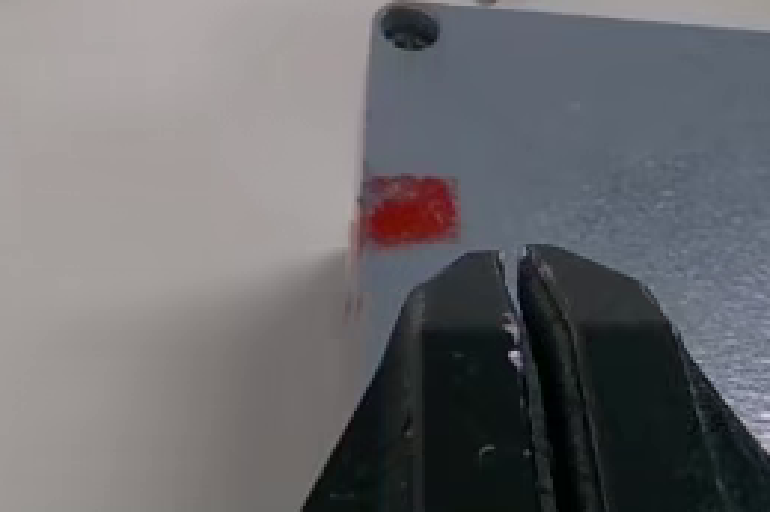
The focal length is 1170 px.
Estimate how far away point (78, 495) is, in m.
0.149
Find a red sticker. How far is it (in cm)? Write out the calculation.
Position in the image: (405, 209)
Edge pixels: (364, 211), (456, 211)
Apparent size = 456 - 364 = 92 px
Actual size: about 1.0 cm
Depth = focal length * actual size / apparent size = 1170 * 1.0 / 92 = 12.7 cm
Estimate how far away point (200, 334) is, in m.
0.164
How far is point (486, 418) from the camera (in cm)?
6.9
